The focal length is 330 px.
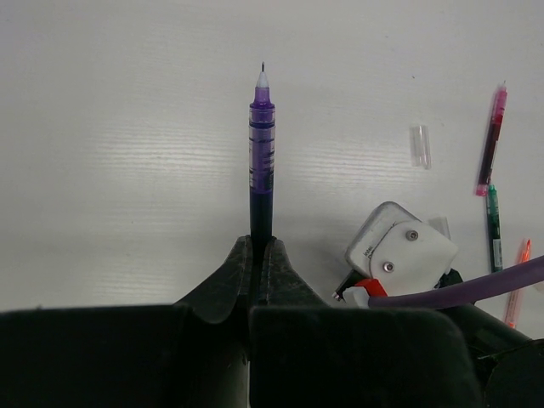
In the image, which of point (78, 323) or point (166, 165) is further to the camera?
point (166, 165)

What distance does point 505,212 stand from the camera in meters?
0.352

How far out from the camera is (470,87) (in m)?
0.340

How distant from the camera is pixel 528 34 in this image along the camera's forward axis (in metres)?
0.348

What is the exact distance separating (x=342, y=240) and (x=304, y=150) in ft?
0.313

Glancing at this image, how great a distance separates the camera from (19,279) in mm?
280

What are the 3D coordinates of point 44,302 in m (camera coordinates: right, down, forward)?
(-0.199, 0.081, 0.284)

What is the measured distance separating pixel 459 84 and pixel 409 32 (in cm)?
7.4

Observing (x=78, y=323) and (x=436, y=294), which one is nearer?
(x=78, y=323)

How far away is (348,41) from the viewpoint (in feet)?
1.039

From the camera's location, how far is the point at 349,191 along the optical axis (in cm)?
32.3

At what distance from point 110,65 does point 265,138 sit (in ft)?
0.774

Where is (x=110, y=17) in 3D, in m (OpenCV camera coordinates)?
(-0.140, -0.164, 0.281)

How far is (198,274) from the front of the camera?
0.304m

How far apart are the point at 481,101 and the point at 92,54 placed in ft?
1.235

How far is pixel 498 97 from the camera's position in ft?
1.133

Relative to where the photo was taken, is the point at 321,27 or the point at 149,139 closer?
the point at 149,139

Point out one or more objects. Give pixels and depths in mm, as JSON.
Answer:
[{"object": "green pen", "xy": [493, 228], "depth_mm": 344}, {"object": "orange pen", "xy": [513, 305], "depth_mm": 356}, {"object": "dark blue pen", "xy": [262, 144], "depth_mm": 120}, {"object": "dark red pen", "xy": [491, 140], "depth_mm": 344}]
